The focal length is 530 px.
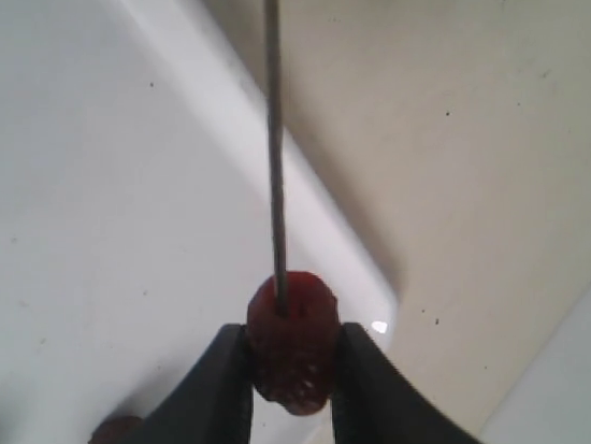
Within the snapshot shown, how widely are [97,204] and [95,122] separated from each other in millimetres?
25

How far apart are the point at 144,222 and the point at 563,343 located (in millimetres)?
372

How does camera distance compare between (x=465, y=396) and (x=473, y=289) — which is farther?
(x=465, y=396)

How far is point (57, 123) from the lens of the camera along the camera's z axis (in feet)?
0.47

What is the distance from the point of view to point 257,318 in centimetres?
10.9

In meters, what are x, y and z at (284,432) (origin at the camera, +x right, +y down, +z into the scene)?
(-0.005, 0.101, 0.257)

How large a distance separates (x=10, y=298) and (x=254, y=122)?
3.54 inches

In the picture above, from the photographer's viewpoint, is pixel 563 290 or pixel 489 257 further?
pixel 563 290

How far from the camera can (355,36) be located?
19.2 centimetres

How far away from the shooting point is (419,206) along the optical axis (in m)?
0.26

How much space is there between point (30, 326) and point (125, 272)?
3.1 centimetres

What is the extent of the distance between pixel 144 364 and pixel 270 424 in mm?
84

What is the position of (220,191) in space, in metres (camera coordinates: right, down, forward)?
(-0.026, -0.010, 0.182)

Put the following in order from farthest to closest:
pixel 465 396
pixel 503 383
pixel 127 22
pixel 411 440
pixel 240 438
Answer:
1. pixel 503 383
2. pixel 465 396
3. pixel 127 22
4. pixel 240 438
5. pixel 411 440

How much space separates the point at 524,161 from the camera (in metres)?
0.30

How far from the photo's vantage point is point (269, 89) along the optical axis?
17.1cm

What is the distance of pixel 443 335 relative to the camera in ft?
1.06

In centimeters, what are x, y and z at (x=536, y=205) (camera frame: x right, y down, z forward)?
(14.7, -1.0, 32.7)

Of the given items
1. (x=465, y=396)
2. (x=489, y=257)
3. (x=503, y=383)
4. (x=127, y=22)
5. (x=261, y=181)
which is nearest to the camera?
(x=127, y=22)

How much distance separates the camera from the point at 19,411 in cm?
16.9

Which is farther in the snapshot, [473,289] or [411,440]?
[473,289]

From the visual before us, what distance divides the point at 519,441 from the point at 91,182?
14.88 inches

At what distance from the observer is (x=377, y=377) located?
3.59 inches
